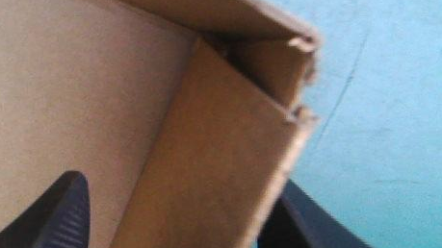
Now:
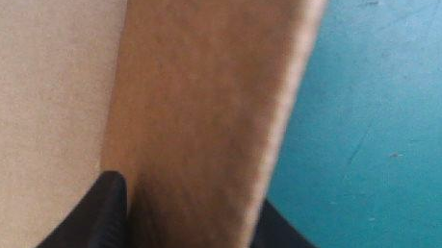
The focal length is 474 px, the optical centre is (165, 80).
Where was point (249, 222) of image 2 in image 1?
on the gripper
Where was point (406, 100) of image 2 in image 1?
hidden
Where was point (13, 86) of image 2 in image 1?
out of view
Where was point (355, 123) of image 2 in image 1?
hidden
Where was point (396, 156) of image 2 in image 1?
out of view
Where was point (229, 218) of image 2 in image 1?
on the gripper
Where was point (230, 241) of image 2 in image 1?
on the gripper
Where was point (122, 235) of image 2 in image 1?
on the gripper
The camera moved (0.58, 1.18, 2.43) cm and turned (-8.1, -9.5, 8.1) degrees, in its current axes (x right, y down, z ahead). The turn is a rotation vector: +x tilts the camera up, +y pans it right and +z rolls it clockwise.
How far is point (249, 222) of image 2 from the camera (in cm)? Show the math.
Match in image 1: it moves with the camera, so can't triangulate
Depth ≈ 7.8 cm
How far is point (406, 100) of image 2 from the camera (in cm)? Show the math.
Match in image 1: hidden, so can't triangulate
Depth ≈ 16.5 cm
